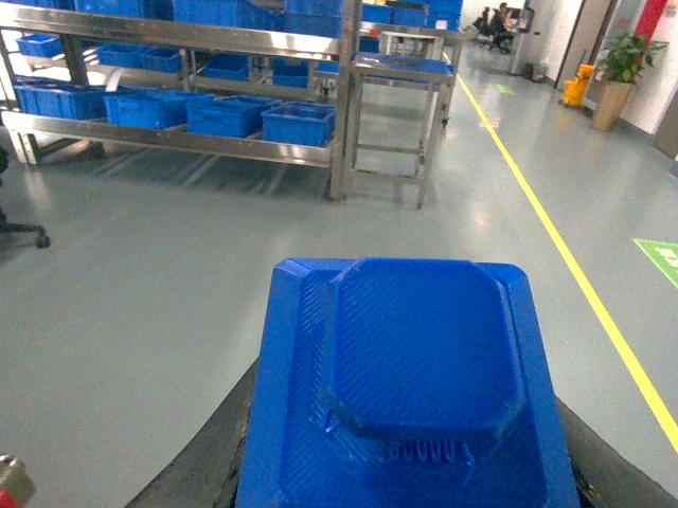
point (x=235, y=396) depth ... 71 mm
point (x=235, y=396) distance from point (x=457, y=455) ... 36 mm
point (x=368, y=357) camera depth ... 64 mm
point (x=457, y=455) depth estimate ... 62 mm
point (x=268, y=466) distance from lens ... 61 mm
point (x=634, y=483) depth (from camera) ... 64 mm
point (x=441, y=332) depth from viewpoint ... 67 mm
